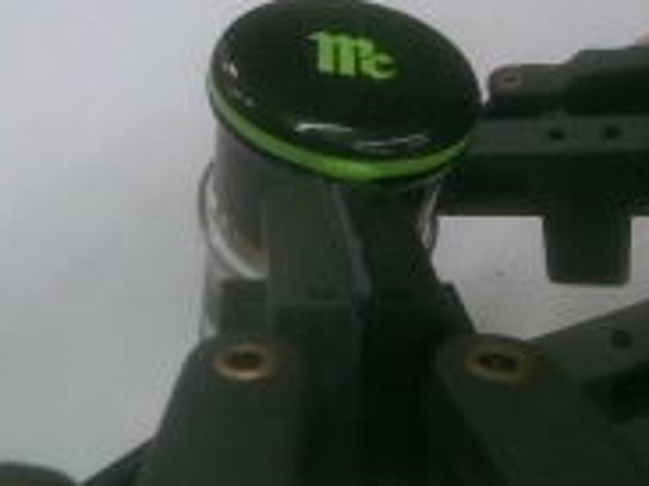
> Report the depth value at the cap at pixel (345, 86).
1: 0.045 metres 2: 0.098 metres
2
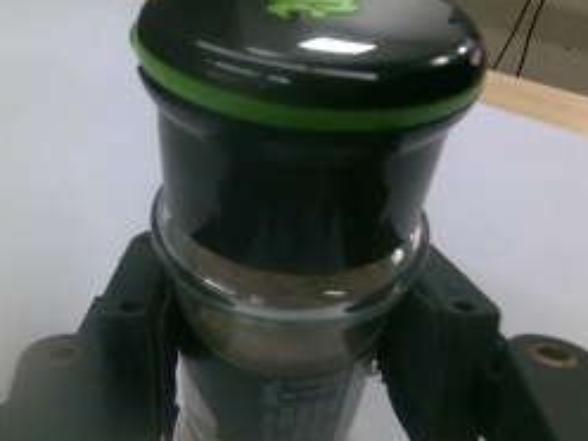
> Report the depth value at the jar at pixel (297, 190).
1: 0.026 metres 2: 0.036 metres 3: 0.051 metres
3
